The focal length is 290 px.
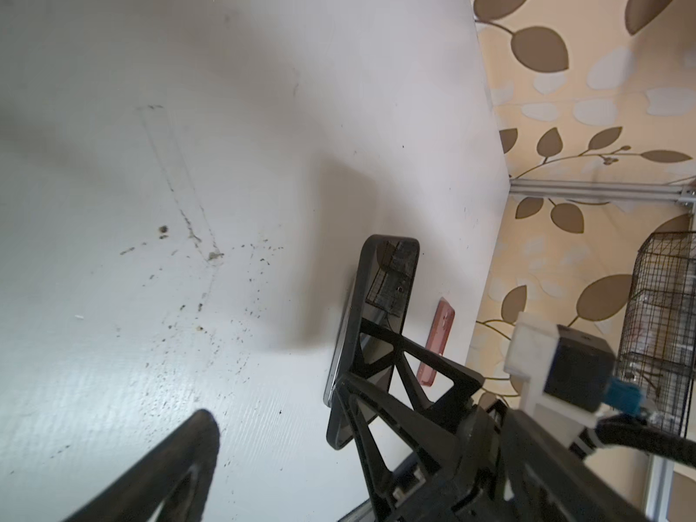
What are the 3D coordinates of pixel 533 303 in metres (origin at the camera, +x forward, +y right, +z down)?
(0.785, 0.518, 0.112)

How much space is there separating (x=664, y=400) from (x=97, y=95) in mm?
956

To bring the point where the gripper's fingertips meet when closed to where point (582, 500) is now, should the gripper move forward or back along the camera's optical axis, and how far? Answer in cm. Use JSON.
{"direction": "back", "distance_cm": 3.5}

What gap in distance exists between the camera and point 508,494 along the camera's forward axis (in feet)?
0.506

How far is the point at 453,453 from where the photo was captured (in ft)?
0.505

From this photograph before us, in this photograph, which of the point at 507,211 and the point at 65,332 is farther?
the point at 507,211

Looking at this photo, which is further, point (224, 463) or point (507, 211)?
point (507, 211)

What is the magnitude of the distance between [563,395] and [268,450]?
0.774 ft

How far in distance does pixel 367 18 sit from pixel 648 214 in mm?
861

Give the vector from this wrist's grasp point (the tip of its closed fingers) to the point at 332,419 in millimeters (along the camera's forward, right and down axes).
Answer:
(110, -14, 53)

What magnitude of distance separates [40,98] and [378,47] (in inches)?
10.20

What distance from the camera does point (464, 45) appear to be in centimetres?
43.1

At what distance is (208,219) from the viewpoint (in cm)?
18.8

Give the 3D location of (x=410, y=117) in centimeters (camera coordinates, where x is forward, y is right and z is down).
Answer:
(35.1, 7.7, -16.4)

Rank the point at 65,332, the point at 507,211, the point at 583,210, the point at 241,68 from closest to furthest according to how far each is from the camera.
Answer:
the point at 65,332 → the point at 241,68 → the point at 583,210 → the point at 507,211

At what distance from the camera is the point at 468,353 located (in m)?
0.843

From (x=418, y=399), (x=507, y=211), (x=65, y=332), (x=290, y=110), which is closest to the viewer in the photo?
(x=65, y=332)

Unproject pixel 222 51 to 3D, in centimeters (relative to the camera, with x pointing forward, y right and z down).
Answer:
(17.6, -7.4, -11.6)

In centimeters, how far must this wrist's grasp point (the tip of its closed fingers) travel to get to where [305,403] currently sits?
21.7

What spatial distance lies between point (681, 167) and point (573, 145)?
216 millimetres

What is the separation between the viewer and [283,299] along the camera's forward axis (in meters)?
0.246

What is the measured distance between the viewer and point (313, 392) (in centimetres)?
29.8

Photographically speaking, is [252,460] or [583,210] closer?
[252,460]

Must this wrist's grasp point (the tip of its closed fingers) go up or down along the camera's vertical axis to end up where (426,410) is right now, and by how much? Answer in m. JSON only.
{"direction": "down", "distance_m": 0.066}

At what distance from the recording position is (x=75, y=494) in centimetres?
16.0

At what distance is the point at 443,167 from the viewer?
449mm

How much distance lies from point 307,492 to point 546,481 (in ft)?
1.062
